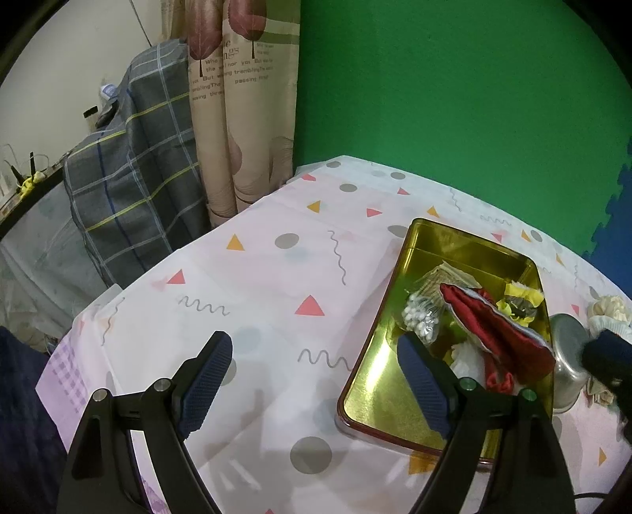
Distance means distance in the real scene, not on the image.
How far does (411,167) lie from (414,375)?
48.2 centimetres

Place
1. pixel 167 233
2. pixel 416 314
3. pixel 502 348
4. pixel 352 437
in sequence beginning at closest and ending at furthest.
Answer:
pixel 502 348 → pixel 352 437 → pixel 416 314 → pixel 167 233

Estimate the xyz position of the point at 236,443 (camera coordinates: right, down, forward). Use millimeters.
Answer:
(-61, 136, 147)

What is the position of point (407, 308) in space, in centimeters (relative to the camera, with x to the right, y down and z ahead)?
(8.1, 3.5, 19.9)

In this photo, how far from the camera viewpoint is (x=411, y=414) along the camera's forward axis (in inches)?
6.28

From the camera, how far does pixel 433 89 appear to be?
1.087 ft

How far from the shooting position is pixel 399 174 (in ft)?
1.501

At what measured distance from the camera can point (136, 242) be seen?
52.8 centimetres

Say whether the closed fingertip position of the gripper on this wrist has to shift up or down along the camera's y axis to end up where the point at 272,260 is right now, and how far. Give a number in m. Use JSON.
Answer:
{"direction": "up", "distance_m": 0.044}

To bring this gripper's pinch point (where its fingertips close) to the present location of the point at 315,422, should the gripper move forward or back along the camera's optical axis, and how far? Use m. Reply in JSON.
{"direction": "forward", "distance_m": 0.031}

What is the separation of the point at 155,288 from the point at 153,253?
1.315ft

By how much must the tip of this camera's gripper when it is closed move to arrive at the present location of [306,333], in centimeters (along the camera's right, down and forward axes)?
(-0.7, 2.5, 8.8)

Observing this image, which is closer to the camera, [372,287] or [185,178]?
[372,287]

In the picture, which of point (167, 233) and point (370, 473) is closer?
point (370, 473)

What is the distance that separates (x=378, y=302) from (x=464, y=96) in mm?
417

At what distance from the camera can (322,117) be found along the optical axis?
524mm

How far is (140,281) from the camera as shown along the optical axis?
10.39 inches

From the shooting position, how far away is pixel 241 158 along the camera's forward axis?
1.318 feet

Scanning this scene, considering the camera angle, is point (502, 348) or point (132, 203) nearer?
point (502, 348)

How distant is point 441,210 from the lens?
364 millimetres

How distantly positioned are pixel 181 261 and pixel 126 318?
0.350 feet

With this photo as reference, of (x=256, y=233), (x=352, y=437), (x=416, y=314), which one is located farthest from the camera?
(x=256, y=233)

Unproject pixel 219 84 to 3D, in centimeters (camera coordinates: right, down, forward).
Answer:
(-16.7, -32.0, 31.2)

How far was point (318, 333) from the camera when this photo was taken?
21.9 centimetres

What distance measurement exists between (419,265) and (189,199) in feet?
2.131

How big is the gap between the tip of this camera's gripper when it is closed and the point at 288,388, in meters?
0.085

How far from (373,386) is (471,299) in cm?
10.4
